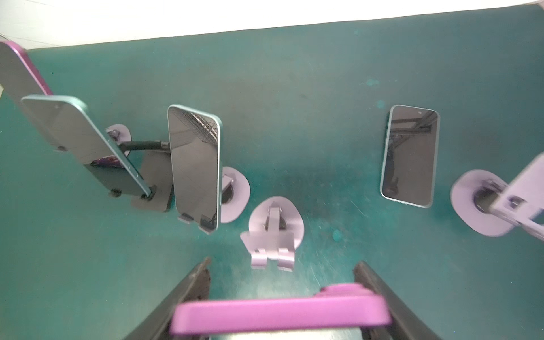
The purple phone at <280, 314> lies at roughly 0.055 m from the camera.
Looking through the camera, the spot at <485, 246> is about 0.261 m away.
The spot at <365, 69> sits 0.349 m from the camera.
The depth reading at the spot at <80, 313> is 0.301 m.
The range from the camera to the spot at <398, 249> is 0.272 m.
